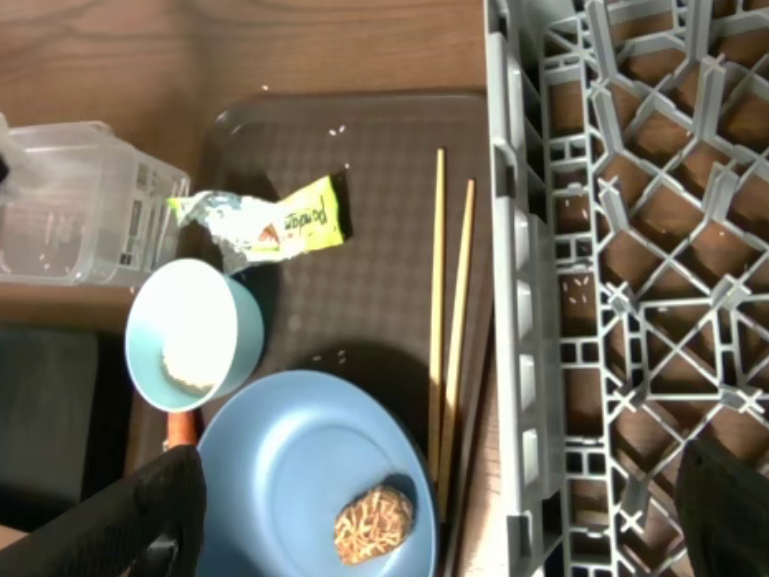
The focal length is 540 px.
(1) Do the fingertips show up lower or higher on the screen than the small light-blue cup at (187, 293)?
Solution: lower
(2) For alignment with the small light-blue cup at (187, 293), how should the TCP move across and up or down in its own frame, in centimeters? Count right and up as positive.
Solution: [-21.7, -11.6]
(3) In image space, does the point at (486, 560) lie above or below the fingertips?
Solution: below
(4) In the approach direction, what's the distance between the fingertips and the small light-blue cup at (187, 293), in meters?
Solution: 0.333
